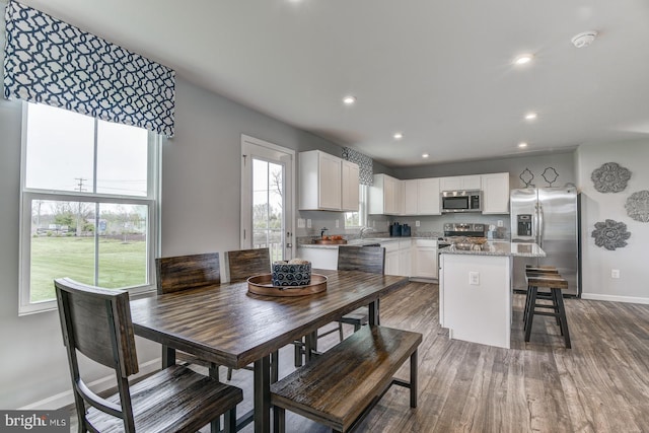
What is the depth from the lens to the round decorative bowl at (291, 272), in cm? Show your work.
Edge pixels: (271, 274), (311, 273)
Real span across the view ≈ 22.5 cm
Span in the image = √((311 − 271)² + (274 − 273)²) = 40 px
Focal length ≈ 320 px
Distance from the camera = focal length × real span ÷ span in the image = 320 × 22.5 ÷ 40 = 180.0 cm
